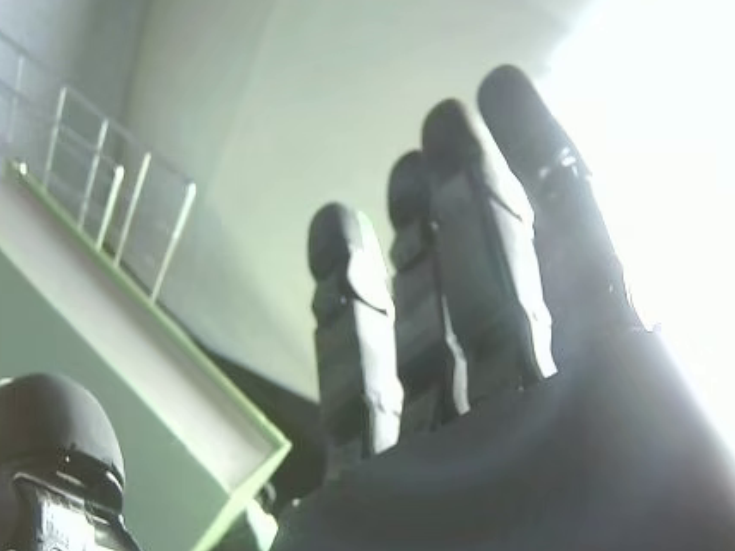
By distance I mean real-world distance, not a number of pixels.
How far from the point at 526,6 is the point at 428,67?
0.073 m

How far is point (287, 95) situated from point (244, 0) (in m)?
0.065

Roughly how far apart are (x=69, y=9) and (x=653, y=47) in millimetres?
358

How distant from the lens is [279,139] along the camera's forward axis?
0.446 meters

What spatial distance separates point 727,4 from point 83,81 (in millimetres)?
413

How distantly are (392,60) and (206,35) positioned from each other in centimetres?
13.7

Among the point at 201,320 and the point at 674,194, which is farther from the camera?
the point at 201,320

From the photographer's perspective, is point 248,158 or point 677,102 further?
point 248,158

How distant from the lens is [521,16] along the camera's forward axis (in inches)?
14.20

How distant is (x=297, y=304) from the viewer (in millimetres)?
510

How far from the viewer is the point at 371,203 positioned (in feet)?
1.460

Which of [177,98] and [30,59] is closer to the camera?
[30,59]

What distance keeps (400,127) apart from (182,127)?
175 mm

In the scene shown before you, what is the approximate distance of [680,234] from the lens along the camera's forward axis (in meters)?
0.382

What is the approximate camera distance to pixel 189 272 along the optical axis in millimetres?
530

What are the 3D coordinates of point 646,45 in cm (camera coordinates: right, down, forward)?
(17.2, -14.2, 34.2)

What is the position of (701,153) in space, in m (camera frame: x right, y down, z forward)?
(0.219, -0.081, 0.355)

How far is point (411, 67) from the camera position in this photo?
39.5 cm

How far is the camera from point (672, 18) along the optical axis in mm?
332

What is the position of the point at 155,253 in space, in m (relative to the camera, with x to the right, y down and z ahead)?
(-0.189, -0.019, 0.524)

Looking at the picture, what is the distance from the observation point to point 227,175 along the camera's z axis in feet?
1.551
